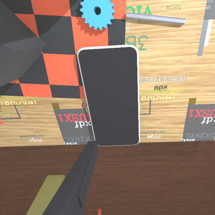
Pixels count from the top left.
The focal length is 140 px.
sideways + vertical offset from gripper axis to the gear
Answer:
Left: 0.058 metres, up: 0.077 metres
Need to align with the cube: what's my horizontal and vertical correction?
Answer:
Left: 0.126 metres, up: 0.056 metres
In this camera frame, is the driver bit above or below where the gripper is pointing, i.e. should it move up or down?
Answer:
Up
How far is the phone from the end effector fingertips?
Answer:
0.113 metres
